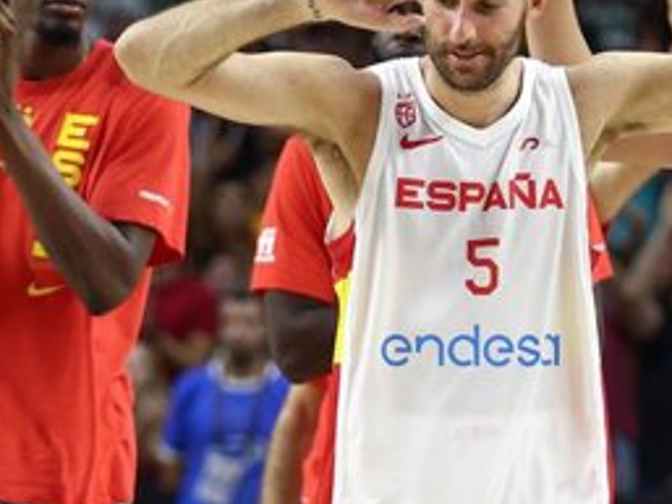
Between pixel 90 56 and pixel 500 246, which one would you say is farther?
pixel 90 56

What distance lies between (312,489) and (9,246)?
971 mm

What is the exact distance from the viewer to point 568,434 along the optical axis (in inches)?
501

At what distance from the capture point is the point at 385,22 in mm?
12052

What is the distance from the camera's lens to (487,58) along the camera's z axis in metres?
12.8

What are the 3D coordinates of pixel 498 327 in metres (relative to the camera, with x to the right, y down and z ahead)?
(0.35, 0.17, 12.66)

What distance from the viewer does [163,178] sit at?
14595 millimetres

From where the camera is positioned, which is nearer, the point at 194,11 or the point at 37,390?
the point at 194,11

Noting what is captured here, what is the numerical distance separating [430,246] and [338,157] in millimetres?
417

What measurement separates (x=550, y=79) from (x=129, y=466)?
2081mm

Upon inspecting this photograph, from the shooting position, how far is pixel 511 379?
41.5 ft

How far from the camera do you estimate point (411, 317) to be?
12.7 metres

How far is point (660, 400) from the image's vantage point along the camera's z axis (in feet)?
89.3

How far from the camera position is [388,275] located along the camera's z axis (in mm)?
12758

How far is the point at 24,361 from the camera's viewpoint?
14.5 metres

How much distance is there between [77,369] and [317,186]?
1.21 metres

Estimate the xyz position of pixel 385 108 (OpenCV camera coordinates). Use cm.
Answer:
(11, -32, 1291)

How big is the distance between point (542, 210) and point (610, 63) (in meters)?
0.62

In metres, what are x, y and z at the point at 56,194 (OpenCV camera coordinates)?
(-0.66, -0.14, 13.66)

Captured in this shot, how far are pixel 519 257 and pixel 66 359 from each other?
209 cm

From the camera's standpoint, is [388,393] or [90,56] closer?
[388,393]
